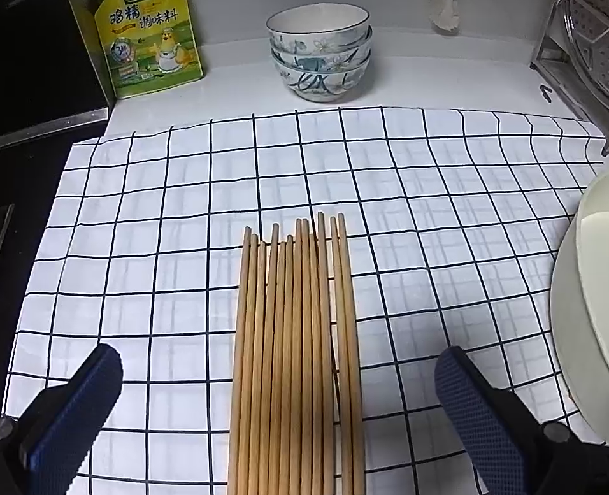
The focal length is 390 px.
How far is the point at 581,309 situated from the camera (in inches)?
8.90

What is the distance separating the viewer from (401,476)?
0.233 meters

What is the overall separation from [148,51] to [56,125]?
0.164 meters

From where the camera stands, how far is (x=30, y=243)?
0.337m

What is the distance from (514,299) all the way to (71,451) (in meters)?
0.337

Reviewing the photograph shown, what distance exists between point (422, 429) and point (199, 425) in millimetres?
160

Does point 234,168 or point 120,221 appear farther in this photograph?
point 234,168

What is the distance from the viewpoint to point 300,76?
39.8 cm

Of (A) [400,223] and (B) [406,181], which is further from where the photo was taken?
(B) [406,181]

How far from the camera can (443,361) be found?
0.108 meters

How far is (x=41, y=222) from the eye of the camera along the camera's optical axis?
35.3 cm

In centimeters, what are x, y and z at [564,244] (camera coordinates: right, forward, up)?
(23.1, 29.0, 0.1)

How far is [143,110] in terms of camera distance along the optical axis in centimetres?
45.0

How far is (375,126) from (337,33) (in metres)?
0.109

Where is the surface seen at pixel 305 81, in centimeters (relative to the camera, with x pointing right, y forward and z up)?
(0.3, 40.2, 18.2)

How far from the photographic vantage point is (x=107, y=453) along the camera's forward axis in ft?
0.764

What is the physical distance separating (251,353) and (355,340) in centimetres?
7.8

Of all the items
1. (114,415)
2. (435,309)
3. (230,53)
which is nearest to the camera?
(114,415)

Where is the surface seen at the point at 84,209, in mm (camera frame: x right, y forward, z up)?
(-224, 352, 38)

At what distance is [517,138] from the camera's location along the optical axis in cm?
40.3

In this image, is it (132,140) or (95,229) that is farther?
(132,140)

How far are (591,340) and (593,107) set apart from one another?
40.6cm

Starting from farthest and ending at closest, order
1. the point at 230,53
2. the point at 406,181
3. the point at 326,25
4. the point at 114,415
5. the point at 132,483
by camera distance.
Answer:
the point at 230,53 > the point at 326,25 > the point at 406,181 > the point at 114,415 > the point at 132,483
